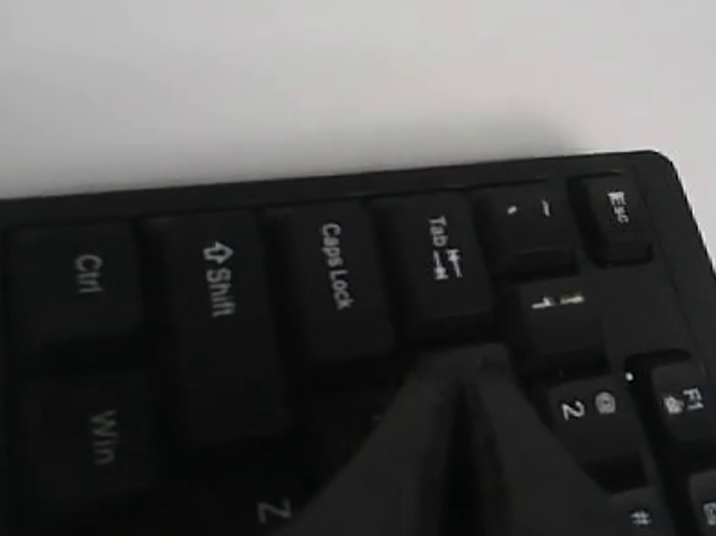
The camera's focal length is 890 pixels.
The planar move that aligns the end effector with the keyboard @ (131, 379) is 4.7 cm left and 0.7 cm up.
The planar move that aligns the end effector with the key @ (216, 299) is 3.7 cm left and 1.4 cm up.
